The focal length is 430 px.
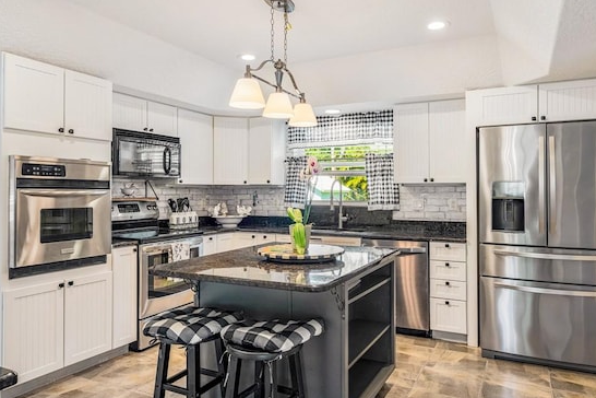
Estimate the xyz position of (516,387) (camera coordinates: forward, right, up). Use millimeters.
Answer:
(3019, 1532, -1316)

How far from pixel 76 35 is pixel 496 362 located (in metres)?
4.15

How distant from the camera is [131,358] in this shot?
366 cm

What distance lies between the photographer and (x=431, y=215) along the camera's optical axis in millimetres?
4618

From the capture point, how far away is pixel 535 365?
134 inches

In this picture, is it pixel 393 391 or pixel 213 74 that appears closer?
pixel 393 391

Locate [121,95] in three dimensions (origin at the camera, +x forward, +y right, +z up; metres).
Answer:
(4.04, -1.63, 0.96)

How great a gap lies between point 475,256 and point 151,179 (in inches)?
130

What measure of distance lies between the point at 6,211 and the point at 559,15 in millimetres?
3439

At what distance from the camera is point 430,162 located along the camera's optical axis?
14.3ft

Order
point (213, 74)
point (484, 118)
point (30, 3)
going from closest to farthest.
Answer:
point (30, 3) < point (484, 118) < point (213, 74)

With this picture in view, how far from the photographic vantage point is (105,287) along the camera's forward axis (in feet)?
11.5

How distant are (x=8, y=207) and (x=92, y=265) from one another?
0.76m

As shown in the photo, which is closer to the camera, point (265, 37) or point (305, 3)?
point (305, 3)

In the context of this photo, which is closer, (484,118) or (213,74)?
(484,118)

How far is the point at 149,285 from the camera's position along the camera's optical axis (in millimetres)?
3858

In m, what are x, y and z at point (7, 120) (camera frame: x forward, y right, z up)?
(2.87, -1.89, 0.51)

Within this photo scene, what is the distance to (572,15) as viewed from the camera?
83.0 inches

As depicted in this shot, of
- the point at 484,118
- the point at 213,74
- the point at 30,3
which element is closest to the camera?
the point at 30,3

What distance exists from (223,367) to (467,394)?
168cm

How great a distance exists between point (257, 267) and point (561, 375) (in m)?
2.53

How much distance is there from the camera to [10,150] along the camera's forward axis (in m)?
2.92

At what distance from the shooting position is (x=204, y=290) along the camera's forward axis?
2.68 meters
